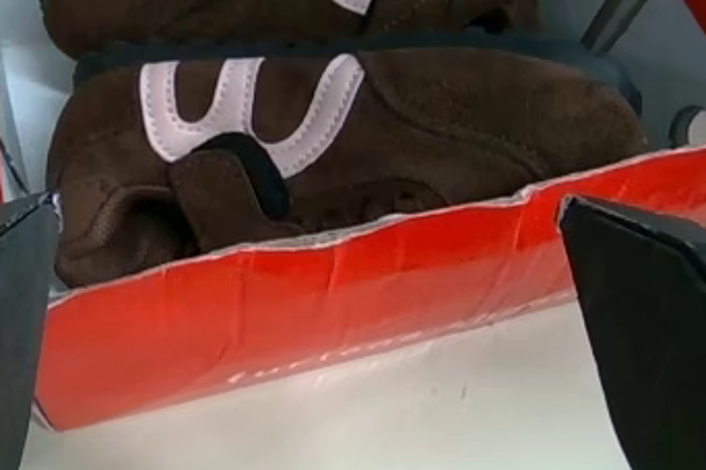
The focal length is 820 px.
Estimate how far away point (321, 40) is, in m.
0.236
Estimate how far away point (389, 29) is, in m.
0.233
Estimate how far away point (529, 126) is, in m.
0.203
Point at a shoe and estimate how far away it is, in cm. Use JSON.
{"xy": [201, 155], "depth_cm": 21.0}
